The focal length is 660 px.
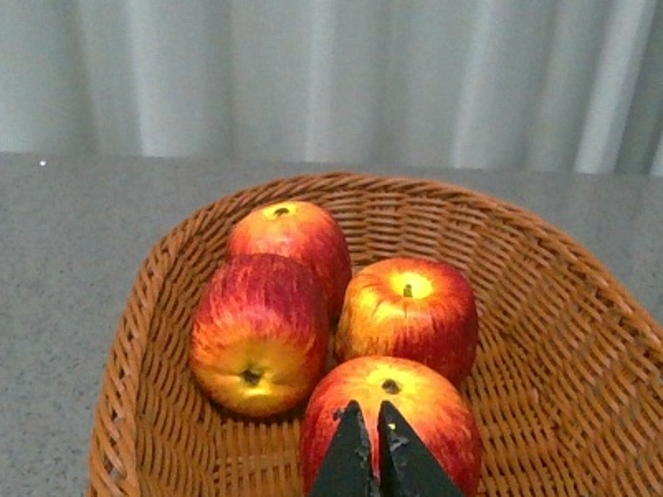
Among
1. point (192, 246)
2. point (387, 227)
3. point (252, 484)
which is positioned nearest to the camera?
point (252, 484)

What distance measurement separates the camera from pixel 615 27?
1.932ft

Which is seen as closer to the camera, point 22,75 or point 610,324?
point 610,324

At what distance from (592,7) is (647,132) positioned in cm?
13.9

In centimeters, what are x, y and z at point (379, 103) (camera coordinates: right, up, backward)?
(4.5, 13.9, -64.1)

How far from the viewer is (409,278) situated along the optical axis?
0.31 metres

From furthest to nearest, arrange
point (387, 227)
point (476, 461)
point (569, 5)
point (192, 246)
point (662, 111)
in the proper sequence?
point (662, 111), point (569, 5), point (387, 227), point (192, 246), point (476, 461)

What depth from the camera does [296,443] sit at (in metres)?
0.30

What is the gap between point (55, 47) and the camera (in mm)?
608

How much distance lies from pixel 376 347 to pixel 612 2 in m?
0.45

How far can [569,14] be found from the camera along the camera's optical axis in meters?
0.60

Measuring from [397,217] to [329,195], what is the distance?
4.6 cm

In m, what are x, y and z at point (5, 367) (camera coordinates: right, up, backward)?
(-0.179, -0.065, -0.350)

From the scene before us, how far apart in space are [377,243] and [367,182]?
4.0 centimetres

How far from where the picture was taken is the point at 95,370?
1.153 feet

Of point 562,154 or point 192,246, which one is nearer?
point 192,246

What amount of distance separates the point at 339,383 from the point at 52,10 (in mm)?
510

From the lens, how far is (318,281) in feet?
1.07

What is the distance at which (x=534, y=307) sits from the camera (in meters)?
0.36

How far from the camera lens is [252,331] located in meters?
0.28

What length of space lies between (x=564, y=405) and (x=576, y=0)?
41.7 centimetres

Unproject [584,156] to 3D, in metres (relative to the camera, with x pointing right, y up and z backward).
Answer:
(0.242, 0.088, -0.649)

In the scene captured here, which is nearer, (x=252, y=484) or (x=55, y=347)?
(x=252, y=484)
